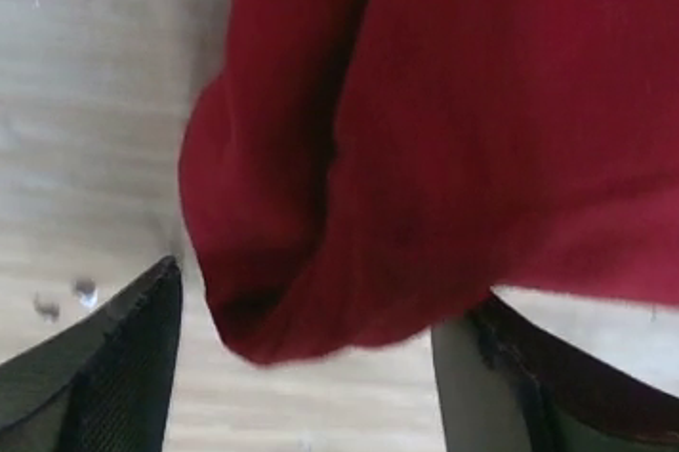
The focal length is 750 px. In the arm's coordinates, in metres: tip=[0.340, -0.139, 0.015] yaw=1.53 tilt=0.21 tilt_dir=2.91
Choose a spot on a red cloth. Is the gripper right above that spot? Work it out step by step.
Red cloth: at (582, 25)
Going straight down, the gripper lands at: (311, 282)
Gap right in the image ≈ 0.040 m
Gap up in the image ≈ 0.058 m
Image right, in the arm's axes = (cos(yaw), sin(yaw)) = (cos(1.53), sin(1.53)) = (0.041, 0.999)
Image up, in the arm's axes = (-sin(yaw), cos(yaw)) = (-0.999, 0.041)
Move = gap right × image right + gap up × image up = 0.040 × (0.041, 0.999) + 0.058 × (-0.999, 0.041) = (-0.056, 0.042) m
New position = tip + move = (0.340, -0.139) + (-0.056, 0.042) = (0.284, -0.097) m
Length of the move = √((-0.056)² + 0.042²) = 0.070 m
Lined up (within 0.02 m)? 0.070 ≥ 0.02, so no
